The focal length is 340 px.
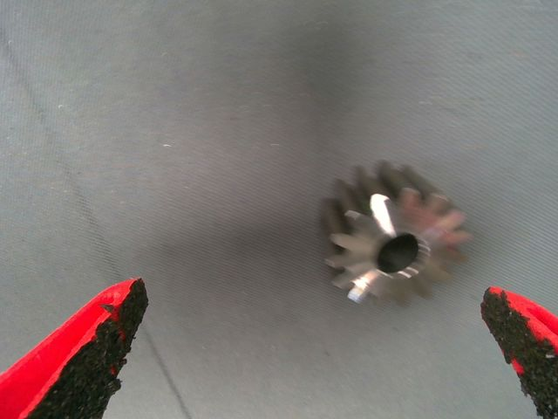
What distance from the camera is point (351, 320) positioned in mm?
153

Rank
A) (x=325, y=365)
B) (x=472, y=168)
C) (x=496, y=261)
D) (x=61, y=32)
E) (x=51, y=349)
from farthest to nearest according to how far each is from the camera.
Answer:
1. (x=325, y=365)
2. (x=496, y=261)
3. (x=472, y=168)
4. (x=61, y=32)
5. (x=51, y=349)

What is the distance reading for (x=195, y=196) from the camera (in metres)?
0.120

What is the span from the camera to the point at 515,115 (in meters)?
0.116

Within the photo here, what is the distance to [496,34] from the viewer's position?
0.104 metres

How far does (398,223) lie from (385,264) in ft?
0.051

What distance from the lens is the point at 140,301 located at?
9.1 centimetres

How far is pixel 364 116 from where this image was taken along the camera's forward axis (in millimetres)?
112

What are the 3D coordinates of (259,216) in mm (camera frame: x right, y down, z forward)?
(-9, 1, 126)

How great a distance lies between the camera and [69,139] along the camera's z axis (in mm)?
108

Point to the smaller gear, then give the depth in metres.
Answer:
(394, 234), 0.103 metres

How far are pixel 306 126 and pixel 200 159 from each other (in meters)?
0.037

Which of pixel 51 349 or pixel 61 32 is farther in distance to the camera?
pixel 61 32

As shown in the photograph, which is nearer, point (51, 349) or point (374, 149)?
point (51, 349)

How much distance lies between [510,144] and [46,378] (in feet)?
0.487

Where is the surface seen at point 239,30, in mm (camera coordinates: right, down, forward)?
(-13, -53, 98)

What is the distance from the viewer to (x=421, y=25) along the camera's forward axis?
101mm

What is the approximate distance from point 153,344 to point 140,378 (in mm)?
24
